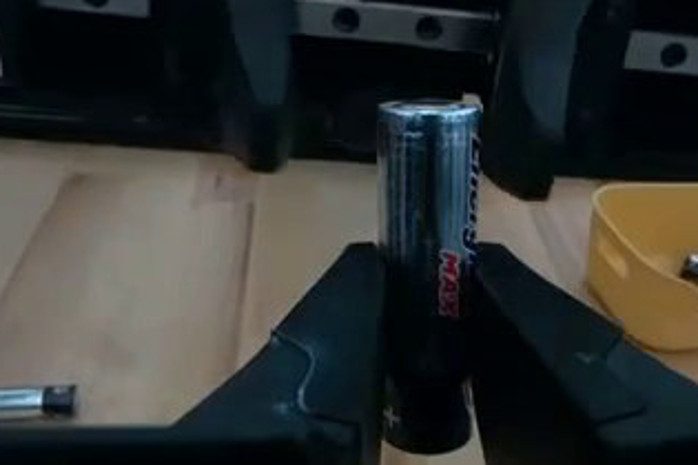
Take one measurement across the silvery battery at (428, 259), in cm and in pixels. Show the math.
Physical size ≈ 4.9 cm
Endpoints: (428, 102), (428, 452)
Size in pixels = 452 - 102 = 350 px
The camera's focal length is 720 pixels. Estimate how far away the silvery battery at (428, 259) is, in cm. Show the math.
Depth = focal length · physical size / size in pixels = 720 · 4.9 / 350 = 10.1 cm
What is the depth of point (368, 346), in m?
0.072
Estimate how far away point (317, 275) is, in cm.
45.9
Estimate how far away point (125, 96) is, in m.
0.173
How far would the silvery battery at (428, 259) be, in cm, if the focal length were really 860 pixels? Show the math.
Depth = focal length · physical size / size in pixels = 860 · 4.9 / 350 = 12.0 cm
